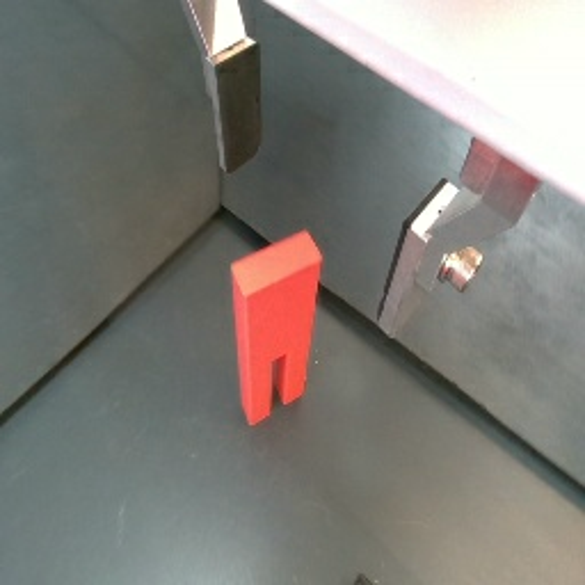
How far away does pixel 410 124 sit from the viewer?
0.254m

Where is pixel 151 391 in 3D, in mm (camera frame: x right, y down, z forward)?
(-89, 49, 238)

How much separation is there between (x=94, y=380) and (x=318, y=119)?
8.54 inches

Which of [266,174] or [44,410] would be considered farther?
[266,174]

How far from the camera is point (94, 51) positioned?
0.826 feet

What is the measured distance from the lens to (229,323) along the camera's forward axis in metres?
0.268

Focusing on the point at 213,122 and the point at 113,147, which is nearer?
the point at 113,147

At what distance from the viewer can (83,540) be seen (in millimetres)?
193

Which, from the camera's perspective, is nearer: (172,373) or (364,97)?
(172,373)

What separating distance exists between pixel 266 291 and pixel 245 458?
100 mm

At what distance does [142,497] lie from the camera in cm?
20.6

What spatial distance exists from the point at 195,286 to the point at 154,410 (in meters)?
0.081

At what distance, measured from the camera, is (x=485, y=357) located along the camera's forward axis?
23.1cm

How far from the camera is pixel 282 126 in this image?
29.4cm

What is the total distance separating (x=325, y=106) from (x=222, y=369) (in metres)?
0.170

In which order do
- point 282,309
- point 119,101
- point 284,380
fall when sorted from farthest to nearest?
1. point 119,101
2. point 284,380
3. point 282,309

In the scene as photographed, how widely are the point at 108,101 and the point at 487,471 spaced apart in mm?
320

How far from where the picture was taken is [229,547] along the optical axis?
19.6 centimetres

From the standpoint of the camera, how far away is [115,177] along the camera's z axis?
10.25 inches

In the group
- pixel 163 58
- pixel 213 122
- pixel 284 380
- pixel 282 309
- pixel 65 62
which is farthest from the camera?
pixel 213 122

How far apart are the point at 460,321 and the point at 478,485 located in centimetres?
7.8

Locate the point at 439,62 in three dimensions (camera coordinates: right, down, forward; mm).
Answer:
(30, -34, 68)

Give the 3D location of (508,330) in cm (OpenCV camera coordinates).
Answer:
(14.2, 1.7, 22.7)
